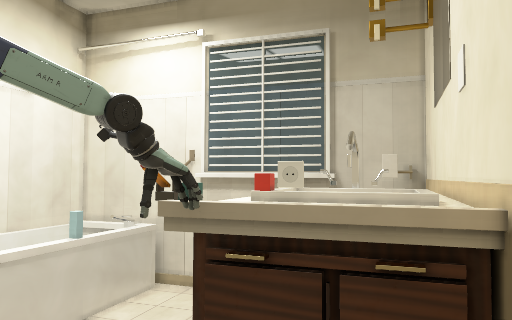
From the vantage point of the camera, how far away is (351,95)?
3165 millimetres

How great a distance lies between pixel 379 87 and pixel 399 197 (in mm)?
2074

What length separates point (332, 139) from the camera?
3.20 meters

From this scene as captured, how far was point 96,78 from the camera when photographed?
13.083 ft

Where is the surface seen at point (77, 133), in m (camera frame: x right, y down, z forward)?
(-1.733, -0.257, 3.926)

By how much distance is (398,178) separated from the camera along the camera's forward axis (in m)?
3.03

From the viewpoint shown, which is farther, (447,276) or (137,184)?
(137,184)

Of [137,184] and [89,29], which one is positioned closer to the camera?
[137,184]

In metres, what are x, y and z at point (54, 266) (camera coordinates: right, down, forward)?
(-1.240, 0.655, 2.489)

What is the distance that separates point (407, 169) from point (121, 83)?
269.7 centimetres

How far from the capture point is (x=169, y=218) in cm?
104.9

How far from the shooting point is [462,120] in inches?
52.27

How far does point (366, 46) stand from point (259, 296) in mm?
2621

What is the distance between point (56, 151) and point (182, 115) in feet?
3.93

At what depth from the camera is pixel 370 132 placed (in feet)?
10.19

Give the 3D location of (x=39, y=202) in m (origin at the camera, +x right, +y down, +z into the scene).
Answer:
(-1.874, 0.368, 3.502)

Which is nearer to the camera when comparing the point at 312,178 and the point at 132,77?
the point at 312,178

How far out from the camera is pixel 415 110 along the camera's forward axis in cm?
300.7

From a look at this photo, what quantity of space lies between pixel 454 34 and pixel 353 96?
5.484ft

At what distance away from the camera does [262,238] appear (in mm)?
1016

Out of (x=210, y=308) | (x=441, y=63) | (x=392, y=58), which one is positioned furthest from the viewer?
(x=392, y=58)

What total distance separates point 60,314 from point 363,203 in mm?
2184

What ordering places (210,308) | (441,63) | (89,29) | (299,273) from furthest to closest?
(89,29)
(441,63)
(210,308)
(299,273)
